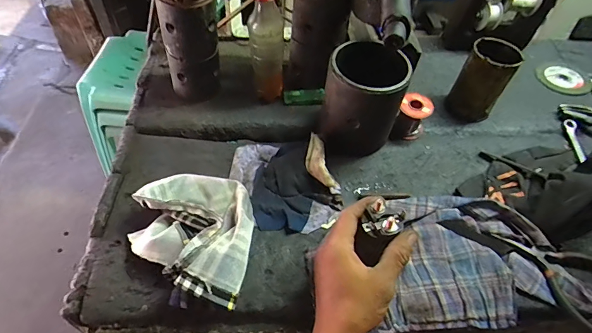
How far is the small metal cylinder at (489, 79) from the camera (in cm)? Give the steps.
Endpoints: (507, 41), (456, 119)
Physical span ≈ 15.1 cm
Span in the image = sqrt((507 - 456)^2 + (119 - 41)^2) = 93 px
Focal length ≈ 360 px
Depth = focal length * physical span / span in the image = 360 * 15.1 / 93 = 58.5 cm
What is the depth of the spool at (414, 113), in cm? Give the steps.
Endpoints: (418, 92), (397, 140)
Physical span ≈ 8.0 cm
Span in the image = sqrt((418 - 397)^2 + (140 - 92)^2) = 52 px
Depth = focal length * physical span / span in the image = 360 * 8.0 / 52 = 55.4 cm
